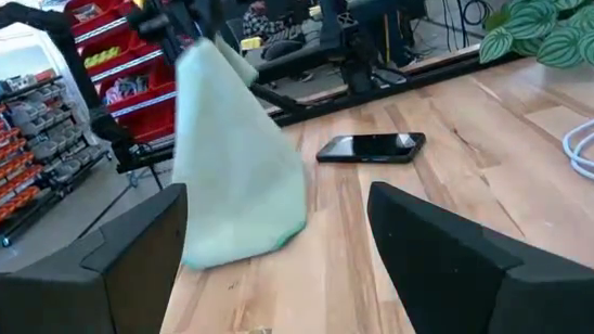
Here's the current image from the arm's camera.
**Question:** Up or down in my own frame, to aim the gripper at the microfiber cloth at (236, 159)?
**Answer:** Down

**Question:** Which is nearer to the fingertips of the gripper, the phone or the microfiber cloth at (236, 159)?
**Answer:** The microfiber cloth

